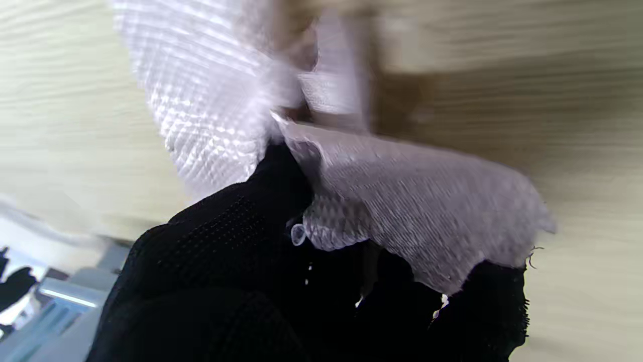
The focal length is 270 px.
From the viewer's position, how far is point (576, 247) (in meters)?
0.106

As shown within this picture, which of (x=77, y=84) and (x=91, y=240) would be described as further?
(x=91, y=240)

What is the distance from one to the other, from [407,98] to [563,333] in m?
0.202

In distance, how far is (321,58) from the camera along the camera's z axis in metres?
0.074

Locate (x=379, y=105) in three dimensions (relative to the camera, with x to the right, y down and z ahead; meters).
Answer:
(0.020, -0.024, 0.081)

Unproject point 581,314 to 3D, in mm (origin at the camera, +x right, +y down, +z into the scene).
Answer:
(146, 70, 147)

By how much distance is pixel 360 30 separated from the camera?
0.220ft

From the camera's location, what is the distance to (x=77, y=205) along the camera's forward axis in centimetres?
25.0

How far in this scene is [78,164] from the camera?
17.6 cm

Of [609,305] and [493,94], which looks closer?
[493,94]

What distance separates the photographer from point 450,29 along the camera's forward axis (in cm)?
6.2

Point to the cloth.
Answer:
(401, 201)

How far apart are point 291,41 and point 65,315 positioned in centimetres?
32.8

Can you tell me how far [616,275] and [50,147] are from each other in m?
0.299

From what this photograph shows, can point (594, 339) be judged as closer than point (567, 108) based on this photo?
No

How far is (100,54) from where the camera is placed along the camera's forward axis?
9.5 cm

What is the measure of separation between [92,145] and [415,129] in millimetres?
166

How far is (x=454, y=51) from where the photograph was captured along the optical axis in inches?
2.55
